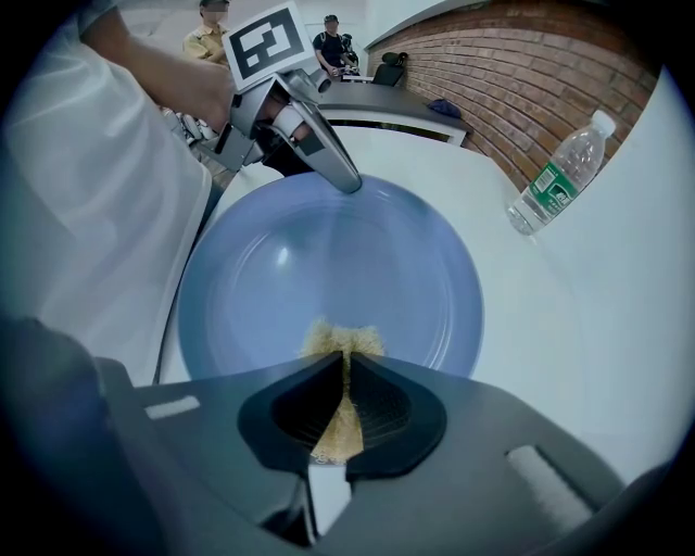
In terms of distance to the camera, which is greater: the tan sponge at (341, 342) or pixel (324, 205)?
pixel (324, 205)
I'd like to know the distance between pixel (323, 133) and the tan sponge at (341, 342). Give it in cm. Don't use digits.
seventeen centimetres
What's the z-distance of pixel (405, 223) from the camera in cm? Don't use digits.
fifteen centimetres
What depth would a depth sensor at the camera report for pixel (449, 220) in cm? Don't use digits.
nineteen centimetres
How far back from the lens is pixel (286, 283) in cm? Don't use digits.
fourteen centimetres
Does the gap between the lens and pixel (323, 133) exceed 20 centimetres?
no
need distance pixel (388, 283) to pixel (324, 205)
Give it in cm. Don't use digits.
eleven centimetres
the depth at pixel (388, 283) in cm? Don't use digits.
fourteen centimetres
